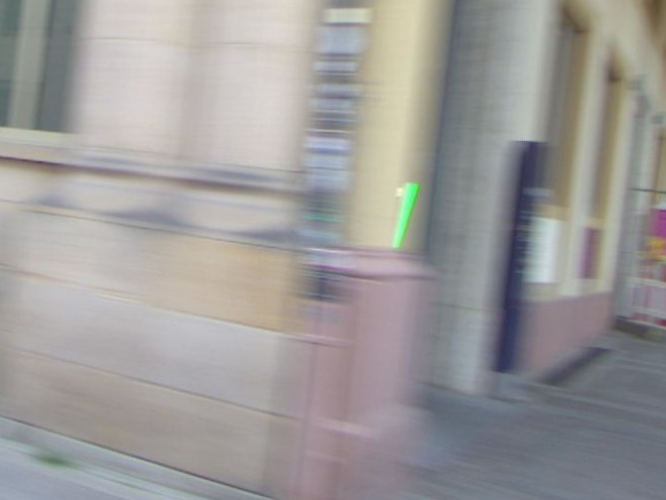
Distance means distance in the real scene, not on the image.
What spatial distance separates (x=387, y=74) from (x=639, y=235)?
1378cm

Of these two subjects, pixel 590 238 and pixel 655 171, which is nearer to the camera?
pixel 590 238

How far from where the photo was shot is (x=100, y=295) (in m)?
4.85

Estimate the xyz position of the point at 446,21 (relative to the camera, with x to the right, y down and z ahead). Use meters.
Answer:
(0.85, -1.70, 7.91)

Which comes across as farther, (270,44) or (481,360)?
(481,360)

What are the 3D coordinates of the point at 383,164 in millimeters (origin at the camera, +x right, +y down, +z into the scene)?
(217, -381, 4707)

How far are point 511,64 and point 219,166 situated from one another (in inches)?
151

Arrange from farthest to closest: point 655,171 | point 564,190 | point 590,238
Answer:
point 655,171
point 590,238
point 564,190

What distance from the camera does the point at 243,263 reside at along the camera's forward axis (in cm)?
457

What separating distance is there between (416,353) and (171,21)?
6.66 ft

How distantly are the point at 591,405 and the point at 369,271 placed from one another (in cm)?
466

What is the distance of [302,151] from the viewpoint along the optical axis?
4689mm

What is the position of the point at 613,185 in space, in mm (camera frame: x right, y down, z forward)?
(3714, -860, 14488)

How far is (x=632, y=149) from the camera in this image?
1525 cm

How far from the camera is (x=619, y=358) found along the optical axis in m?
12.2

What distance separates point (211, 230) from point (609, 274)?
11273mm

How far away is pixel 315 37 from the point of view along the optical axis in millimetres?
4675

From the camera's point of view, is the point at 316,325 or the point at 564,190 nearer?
the point at 316,325

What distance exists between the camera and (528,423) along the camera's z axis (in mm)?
7516

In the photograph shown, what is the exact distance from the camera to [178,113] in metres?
4.98

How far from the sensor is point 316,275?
4.45m

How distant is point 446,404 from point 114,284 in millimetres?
3437

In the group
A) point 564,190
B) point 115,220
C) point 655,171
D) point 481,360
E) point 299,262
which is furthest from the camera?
point 655,171
